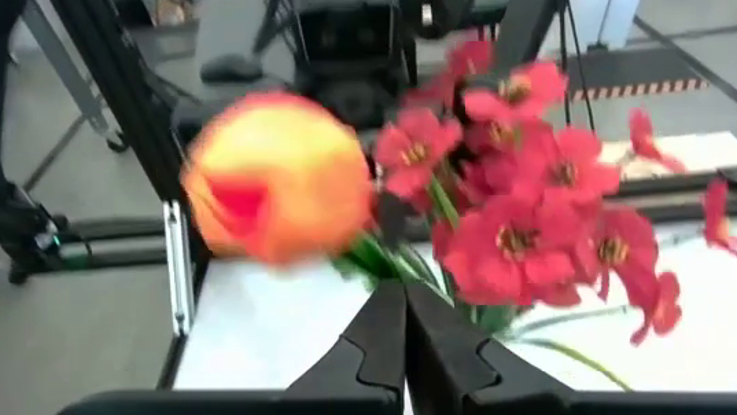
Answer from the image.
### What's the distance to the point at (67, 374) from the camera position? Give it in meters.
1.42 m

### Measure the point at (70, 164) to the point at (579, 109), straight line. Give it in meters.
2.67 m

### How far back is the point at (670, 32) relative to the point at (45, 43), as seen by the camera? Give it in meters.
0.79 m

### Please tell me the depth of the point at (70, 164) as seen from the camera. Give it in meters.
2.34 m

